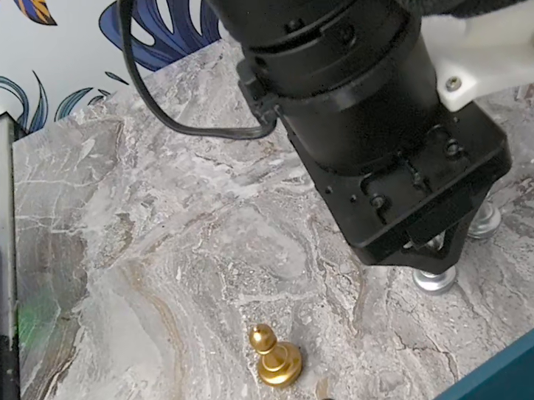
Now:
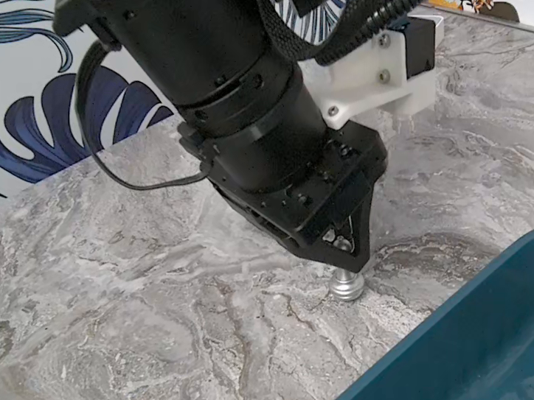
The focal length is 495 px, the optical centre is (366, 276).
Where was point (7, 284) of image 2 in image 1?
[127, 175]
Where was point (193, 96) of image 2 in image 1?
moved
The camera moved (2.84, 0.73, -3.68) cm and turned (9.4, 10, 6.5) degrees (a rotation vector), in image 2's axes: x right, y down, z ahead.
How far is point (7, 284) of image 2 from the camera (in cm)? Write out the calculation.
Same point in image 1: (127, 175)
Lens distortion: small, but non-square pixels can throw off triangulation
Depth by eye: about 42.2 cm
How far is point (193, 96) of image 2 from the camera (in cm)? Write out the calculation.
Same point in image 1: it moved, so can't triangulate
Depth by eye: about 20.8 cm
